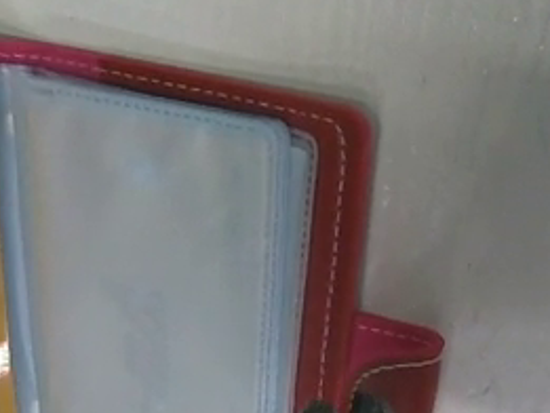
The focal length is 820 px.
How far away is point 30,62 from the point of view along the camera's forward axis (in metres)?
0.18

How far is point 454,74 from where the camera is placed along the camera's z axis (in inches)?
5.49

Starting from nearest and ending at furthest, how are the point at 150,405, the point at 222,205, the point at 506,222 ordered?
1. the point at 506,222
2. the point at 222,205
3. the point at 150,405

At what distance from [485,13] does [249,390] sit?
0.09 m

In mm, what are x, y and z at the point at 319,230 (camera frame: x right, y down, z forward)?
(9, 5, 158)

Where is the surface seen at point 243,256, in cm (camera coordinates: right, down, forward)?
(-0.6, 1.0, 16.4)

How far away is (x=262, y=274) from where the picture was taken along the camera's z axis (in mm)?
164

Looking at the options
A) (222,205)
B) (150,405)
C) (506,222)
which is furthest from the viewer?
(150,405)

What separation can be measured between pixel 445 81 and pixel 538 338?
1.93 inches

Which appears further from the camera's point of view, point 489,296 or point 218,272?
point 218,272

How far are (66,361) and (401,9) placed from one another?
4.38 inches

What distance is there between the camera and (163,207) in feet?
0.55

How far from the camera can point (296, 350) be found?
0.17m

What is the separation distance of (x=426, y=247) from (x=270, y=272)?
32 millimetres

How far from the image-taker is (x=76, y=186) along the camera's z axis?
0.577 feet

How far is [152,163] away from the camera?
167mm

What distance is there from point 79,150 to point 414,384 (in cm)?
8.2

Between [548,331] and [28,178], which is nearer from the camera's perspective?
[548,331]

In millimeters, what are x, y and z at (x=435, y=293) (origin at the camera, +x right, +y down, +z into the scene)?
(30, 17, 153)

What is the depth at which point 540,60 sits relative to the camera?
13.2cm

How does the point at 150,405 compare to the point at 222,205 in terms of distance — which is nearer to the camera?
the point at 222,205

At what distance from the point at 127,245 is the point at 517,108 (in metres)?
0.08

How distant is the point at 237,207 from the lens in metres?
0.16
